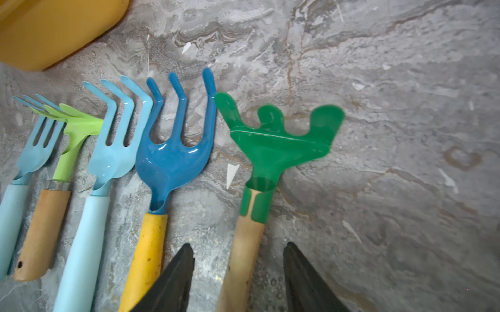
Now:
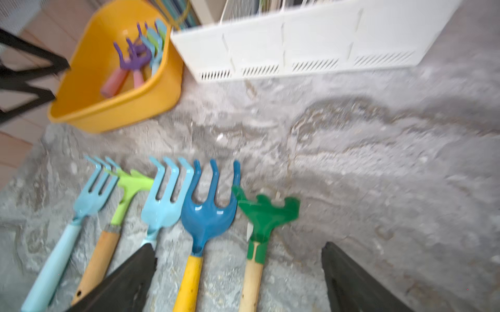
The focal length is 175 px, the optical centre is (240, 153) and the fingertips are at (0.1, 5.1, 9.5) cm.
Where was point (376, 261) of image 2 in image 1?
[444, 206]
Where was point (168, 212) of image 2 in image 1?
[121, 159]
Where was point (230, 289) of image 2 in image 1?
[205, 254]
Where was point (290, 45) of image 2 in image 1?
out of view
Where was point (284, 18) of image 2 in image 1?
out of view
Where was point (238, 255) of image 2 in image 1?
[215, 209]
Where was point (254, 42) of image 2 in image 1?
out of view
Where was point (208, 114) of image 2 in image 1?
[170, 17]
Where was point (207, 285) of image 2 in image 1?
[175, 249]
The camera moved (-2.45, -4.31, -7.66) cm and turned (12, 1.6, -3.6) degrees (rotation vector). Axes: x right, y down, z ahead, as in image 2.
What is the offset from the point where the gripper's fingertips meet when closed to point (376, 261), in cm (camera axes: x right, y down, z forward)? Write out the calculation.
Same point in image 1: (444, 206)
Lens distortion: small
Corrected for the turn = (444, 206) rotated by (-12, -1.6, 3.6) degrees = (447, 261)
Parallax in x = 447 - 376 = 71 px
Pixels from centre = 447 - 240 = 207 px
Depth = (focal length · move right - pixels from centre · move ahead) / parallax = (175 · (-2.45) - 207 · (-7.66)) / 71 = (-428.75 - (-1585.62)) / 71 = 1156.87 / 71 = 16.3 cm
Right of the camera ≈ 12.8 cm
Down from the camera ≈ 9.4 cm
Offset = (right, down, depth) - fingertips = (12.8, 9.4, 16.3) - (0.1, 5.1, 9.5) = (12.7, 4.3, 6.8) cm
Between the fingers? no
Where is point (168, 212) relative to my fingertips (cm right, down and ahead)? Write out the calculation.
Same point in image 1: (121, 159)
Lens distortion: small
Corrected for the turn = (121, 159) rotated by (-12, -1.6, 3.6) degrees = (109, 189)
Parallax in x = 109 - 168 = -59 px
Pixels from centre = 109 - 240 = -131 px
Depth = (focal length · move right - pixels from centre · move ahead) / parallax = (175 · (-2.45) - (-131) · (-7.66)) / (-59) = (-428.75 - 1003.46) / (-59) = -1432.21 / (-59) = 24.3 cm
Right of the camera ≈ -9.9 cm
Down from the camera ≈ 7.6 cm
Offset = (right, down, depth) - fingertips = (-9.9, 7.6, 24.3) - (0.1, 5.1, 9.5) = (-10.0, 2.5, 14.8) cm
Between the fingers? no
